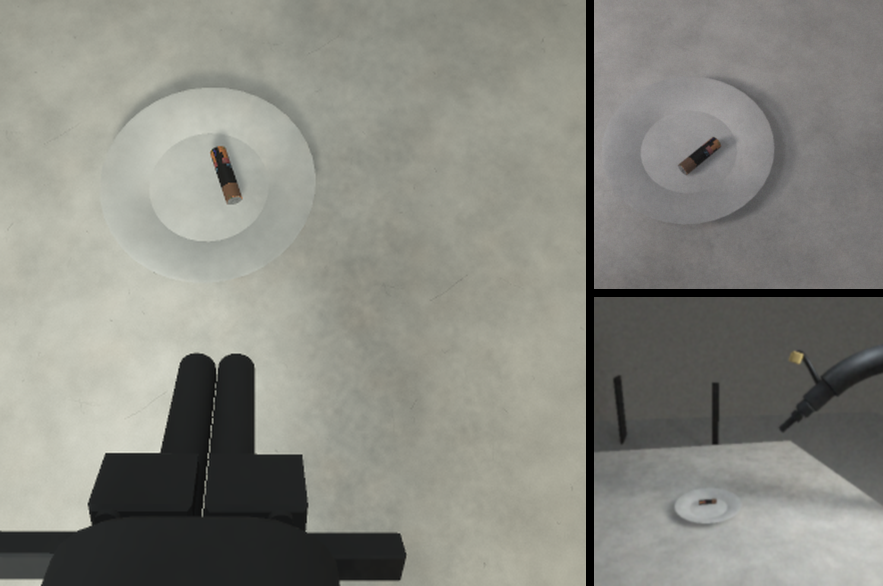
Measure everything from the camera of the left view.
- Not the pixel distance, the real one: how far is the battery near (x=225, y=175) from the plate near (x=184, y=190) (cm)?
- roughly 4.0 centimeters
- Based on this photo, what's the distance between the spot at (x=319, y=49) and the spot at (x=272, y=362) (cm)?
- roughly 30.1 centimeters
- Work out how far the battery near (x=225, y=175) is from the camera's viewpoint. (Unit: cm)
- roughly 41.3 centimeters
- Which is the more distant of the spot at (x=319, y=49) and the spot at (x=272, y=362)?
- the spot at (x=319, y=49)
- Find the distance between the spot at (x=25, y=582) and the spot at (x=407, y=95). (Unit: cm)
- roughly 49.9 centimeters
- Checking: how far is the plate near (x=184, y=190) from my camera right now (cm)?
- roughly 42.3 centimeters
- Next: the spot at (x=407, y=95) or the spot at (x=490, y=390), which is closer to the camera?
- the spot at (x=490, y=390)
